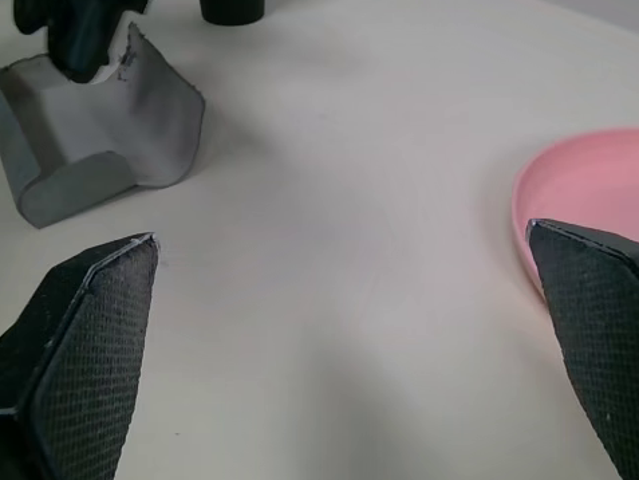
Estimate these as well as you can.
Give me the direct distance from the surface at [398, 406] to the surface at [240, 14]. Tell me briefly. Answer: The distance separating the surface at [398, 406] and the surface at [240, 14] is roughly 393mm.
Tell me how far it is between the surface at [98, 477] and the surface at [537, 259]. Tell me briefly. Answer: The surface at [537, 259] lies at a distance from the surface at [98, 477] of about 82mm.
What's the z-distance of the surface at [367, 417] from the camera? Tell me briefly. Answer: The camera is separated from the surface at [367, 417] by 191mm.
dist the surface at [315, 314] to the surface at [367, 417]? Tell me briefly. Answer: The real-world distance between the surface at [315, 314] and the surface at [367, 417] is approximately 51mm.
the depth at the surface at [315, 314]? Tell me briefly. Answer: The distance from the camera to the surface at [315, 314] is 227mm.
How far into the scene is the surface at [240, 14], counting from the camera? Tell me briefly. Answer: In camera coordinates, the surface at [240, 14] has a depth of 467mm.
